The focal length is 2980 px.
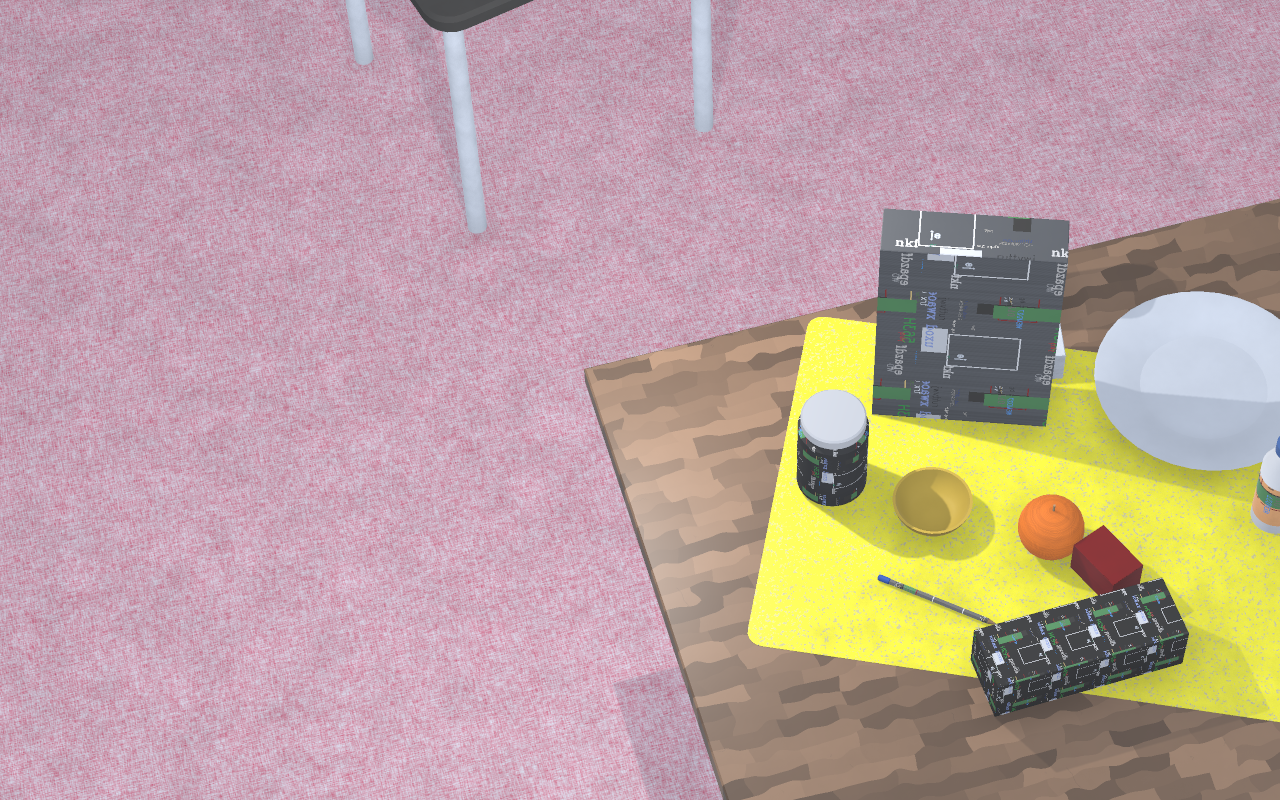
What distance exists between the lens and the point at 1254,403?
10.860 ft

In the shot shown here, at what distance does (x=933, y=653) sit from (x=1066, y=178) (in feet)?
4.55

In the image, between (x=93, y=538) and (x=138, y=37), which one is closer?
(x=93, y=538)

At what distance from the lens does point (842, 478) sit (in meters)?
3.21

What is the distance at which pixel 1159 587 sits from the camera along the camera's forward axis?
10.198ft

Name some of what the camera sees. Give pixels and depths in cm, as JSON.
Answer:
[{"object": "box", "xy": [968, 316], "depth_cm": 315.7}, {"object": "pencil", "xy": [934, 599], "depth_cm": 317.5}]

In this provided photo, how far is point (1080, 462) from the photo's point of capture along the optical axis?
3.28 meters

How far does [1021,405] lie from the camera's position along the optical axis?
3278 mm

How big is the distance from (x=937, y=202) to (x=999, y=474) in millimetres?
1130

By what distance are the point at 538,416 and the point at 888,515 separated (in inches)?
39.09

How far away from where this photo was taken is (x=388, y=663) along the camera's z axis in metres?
3.92

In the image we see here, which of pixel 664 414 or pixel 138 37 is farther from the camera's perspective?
pixel 138 37

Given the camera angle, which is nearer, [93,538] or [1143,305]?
[1143,305]

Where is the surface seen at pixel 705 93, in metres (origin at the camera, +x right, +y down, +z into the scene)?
(0.096, -0.449, 4.361)

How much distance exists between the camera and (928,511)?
3.24m

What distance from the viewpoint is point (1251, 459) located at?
325.1 cm

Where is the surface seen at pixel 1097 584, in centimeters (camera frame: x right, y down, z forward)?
(48.7, 19.6, 316.5)

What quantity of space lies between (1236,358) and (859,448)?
1.570ft
